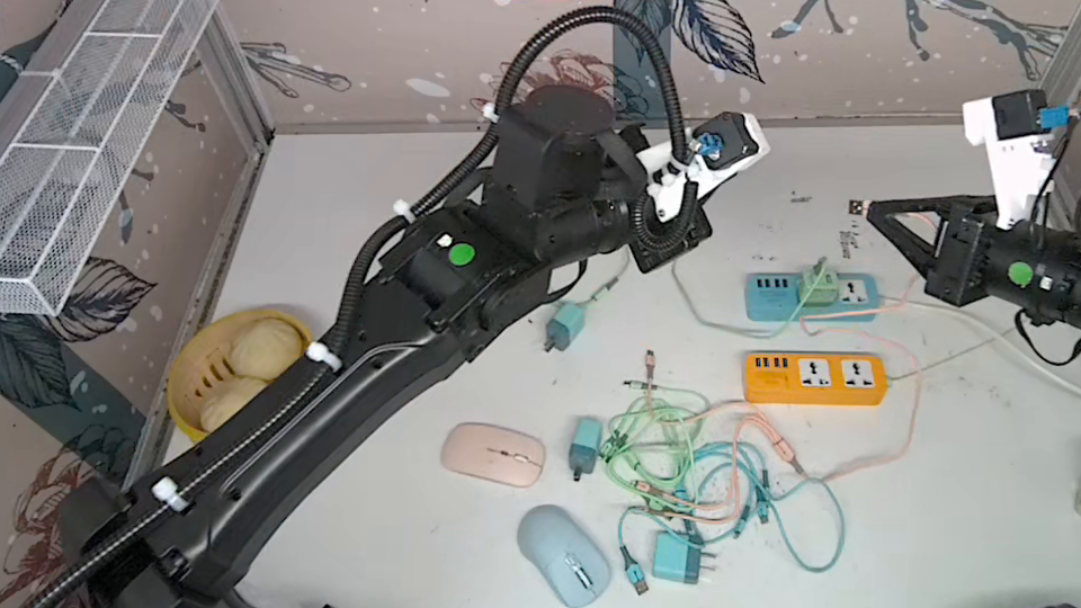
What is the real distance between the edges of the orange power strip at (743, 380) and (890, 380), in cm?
16.8
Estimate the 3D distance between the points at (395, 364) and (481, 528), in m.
0.483
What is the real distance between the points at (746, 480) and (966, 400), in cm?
28.5
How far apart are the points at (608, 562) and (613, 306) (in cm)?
30.1
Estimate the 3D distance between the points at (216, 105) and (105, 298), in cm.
36.2
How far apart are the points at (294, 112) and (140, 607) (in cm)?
96.6
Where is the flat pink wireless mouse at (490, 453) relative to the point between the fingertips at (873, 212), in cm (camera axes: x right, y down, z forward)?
-33.4, 26.5, 24.2
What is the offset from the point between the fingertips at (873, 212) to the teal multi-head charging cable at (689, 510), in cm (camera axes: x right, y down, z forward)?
-12.2, 31.6, 21.5
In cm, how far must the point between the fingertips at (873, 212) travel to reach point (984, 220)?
11.4
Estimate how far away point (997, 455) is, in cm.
91.5
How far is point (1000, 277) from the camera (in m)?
0.548
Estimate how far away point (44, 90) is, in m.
0.767
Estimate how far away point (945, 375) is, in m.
0.974
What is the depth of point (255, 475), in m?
0.420
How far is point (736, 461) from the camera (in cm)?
89.7
